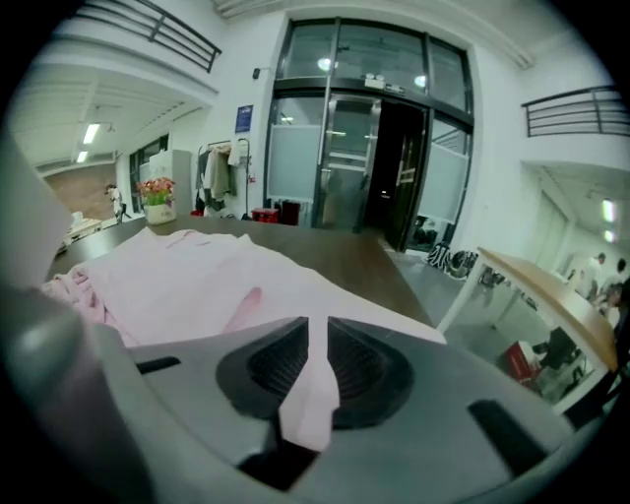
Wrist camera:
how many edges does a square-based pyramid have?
eight edges
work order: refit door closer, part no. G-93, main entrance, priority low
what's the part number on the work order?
the part number is G-93.
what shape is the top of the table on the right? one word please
rectangular
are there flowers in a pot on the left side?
yes, there are
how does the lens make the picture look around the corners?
dark, with fisheye distortion
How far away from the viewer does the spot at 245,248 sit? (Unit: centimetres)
That's 29.8 cm.
